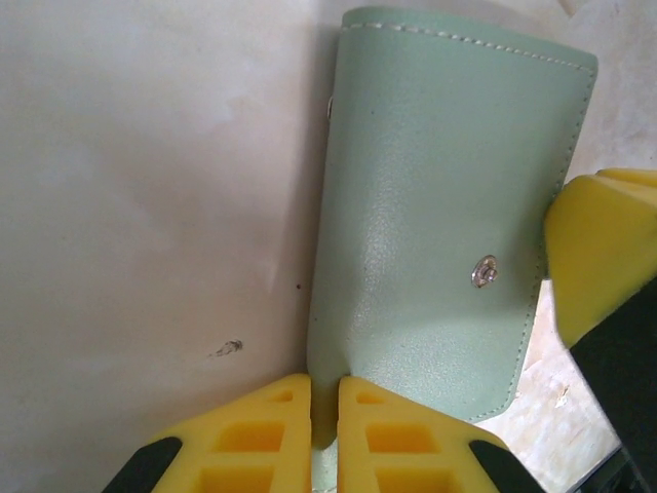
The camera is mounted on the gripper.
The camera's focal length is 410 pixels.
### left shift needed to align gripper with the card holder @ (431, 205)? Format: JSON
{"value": false}

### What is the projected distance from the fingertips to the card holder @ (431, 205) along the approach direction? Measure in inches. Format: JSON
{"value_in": 0.6}

